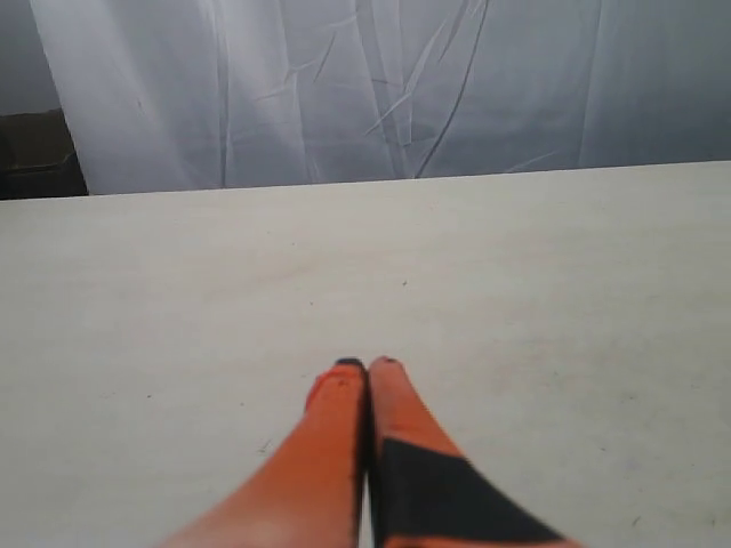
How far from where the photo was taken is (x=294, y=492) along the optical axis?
69mm

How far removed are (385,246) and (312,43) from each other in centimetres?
31.2

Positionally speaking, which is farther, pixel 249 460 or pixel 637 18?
pixel 637 18

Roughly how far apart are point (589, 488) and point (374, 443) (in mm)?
261

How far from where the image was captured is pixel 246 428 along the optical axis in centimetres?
35.3

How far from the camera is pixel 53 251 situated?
56.3cm

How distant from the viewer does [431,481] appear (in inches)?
2.88

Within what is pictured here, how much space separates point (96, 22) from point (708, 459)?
0.737 meters

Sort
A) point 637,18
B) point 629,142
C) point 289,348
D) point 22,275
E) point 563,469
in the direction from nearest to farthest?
point 563,469
point 289,348
point 22,275
point 637,18
point 629,142

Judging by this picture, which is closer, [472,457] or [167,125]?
[472,457]

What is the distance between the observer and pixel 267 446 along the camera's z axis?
340 mm

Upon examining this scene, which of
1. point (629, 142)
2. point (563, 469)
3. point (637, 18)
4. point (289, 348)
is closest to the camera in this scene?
point (563, 469)

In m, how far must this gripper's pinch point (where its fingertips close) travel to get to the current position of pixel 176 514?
0.237

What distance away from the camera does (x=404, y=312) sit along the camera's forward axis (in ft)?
1.479

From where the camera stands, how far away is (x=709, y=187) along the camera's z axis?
0.630m

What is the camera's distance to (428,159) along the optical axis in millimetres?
785

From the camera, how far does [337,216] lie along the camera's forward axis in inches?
23.86

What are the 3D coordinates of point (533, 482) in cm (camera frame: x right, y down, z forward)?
(9.3, 12.8, 31.1)

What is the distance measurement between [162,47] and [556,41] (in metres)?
0.491

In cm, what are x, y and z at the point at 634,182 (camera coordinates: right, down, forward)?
(31.1, -7.6, 65.2)

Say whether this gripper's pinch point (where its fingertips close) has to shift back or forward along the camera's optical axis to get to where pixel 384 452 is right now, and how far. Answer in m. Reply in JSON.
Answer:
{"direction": "back", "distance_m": 0.037}

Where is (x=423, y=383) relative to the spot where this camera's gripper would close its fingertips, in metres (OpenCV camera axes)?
(0.039, 0.059, 0.261)

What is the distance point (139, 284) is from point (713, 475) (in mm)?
445

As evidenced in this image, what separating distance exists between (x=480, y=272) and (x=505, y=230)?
0.287 ft

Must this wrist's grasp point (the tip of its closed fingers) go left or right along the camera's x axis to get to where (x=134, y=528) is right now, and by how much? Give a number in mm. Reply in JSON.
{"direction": "left", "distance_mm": 122}

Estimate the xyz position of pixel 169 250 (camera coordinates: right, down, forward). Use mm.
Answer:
(-191, 2, 556)
